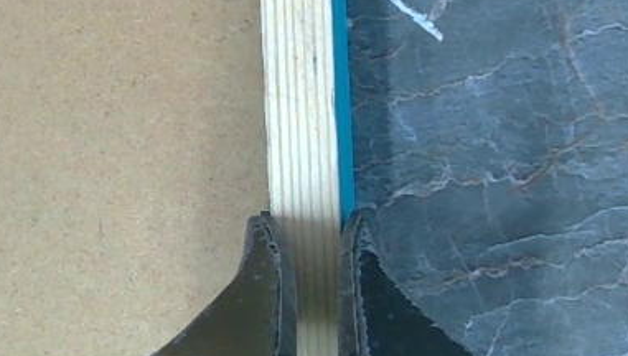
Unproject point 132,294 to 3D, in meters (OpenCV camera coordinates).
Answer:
(-0.042, 0.027, 0.166)

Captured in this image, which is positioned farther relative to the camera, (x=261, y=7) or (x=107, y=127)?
(x=107, y=127)

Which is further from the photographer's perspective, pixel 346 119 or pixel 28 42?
pixel 28 42

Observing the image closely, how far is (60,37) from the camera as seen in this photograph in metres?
0.166

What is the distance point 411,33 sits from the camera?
0.158m

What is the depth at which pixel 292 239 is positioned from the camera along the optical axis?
0.449ft

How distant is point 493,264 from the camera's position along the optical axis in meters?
0.156

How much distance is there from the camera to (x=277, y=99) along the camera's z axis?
14.3cm

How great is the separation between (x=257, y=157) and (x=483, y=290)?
0.058 meters

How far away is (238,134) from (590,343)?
8.9cm

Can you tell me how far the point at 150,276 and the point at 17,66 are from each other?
59 millimetres

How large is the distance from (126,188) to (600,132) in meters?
0.106

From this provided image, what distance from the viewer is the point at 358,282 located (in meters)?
0.105

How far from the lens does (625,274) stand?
0.151 meters

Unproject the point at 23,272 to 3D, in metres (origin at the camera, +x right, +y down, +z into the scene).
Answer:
(-0.068, 0.022, 0.170)

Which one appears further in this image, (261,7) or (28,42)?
(28,42)

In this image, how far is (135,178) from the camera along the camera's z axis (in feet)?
0.540

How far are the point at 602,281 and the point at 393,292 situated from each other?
0.236ft

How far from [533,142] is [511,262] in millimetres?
27

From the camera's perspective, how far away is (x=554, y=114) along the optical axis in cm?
15.3

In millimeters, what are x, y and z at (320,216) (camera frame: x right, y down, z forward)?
(1, 7, 140)
